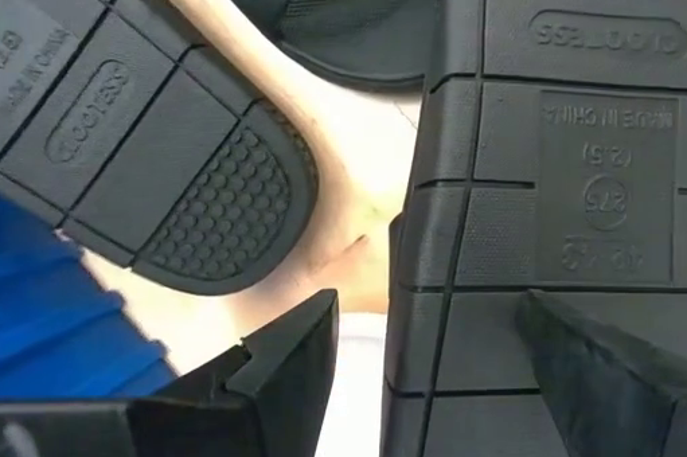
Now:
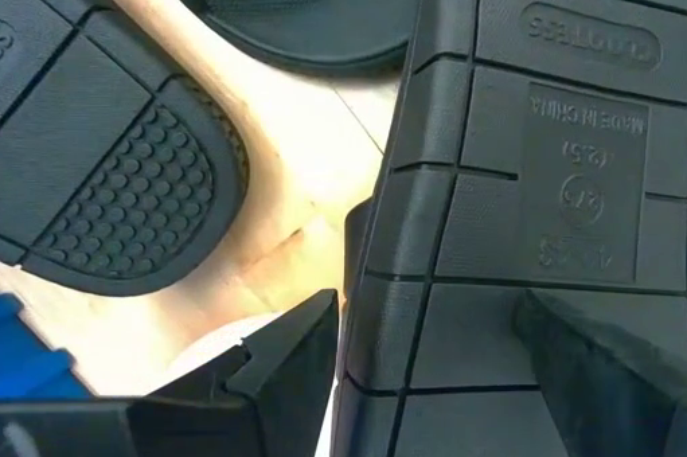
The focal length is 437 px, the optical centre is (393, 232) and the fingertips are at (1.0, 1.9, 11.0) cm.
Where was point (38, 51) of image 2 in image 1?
[147, 86]
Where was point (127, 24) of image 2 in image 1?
[217, 58]
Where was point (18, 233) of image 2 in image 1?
[128, 240]
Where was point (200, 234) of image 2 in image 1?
[277, 241]
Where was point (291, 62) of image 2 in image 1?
[354, 81]
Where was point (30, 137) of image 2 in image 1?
[139, 159]
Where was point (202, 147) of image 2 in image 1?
[279, 162]
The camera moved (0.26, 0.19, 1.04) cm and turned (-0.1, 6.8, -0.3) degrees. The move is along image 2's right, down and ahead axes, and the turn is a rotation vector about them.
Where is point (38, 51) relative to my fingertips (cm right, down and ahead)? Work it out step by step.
Same point in image 1: (147, 86)
Lens distortion: small
Without the rotation = (147, 86) rotated by (0.1, -6.8, 0.3) degrees = (74, 72)
Parallax in x = 74 - 38 = 36 px
Pixels from centre = 74 - 393 = -319 px
Depth = (focal length * move right - pixels from centre * move ahead) / parallax = (437 * 0.26 - (-319) * 1.04) / 36 = (113.62 - (-331.76)) / 36 = 445.38 / 36 = 12.4 cm
Right of the camera = (x - centre x) * depth / focal length = (38 - 393) * 12.4 / 437 = -10.1 cm
Down from the camera = (y - centre y) * depth / focal length = (51 - 232) * 12.4 / 437 = -5.1 cm
From the fingertips = (right, down, depth) - fingertips = (-10.1, -5.1, 12.4) - (1.0, 1.9, 11.0) = (-11.1, -7.0, 1.4) cm
If I closed now, would that point be between the fingertips? no
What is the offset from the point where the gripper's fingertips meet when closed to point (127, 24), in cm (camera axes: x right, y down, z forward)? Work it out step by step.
Same point in image 1: (217, 58)
Lens distortion: small, but there's too little parallax to triangulate reliably
Estimated depth ≈ 12.9 cm
Right of the camera ≈ -8.0 cm
Down from the camera ≈ -6.2 cm
From the fingertips = (right, down, depth) - fingertips = (-8.0, -6.2, 12.9) - (1.0, 1.9, 11.0) = (-9.0, -8.1, 1.9) cm
If I closed now, would that point be between the fingertips? no
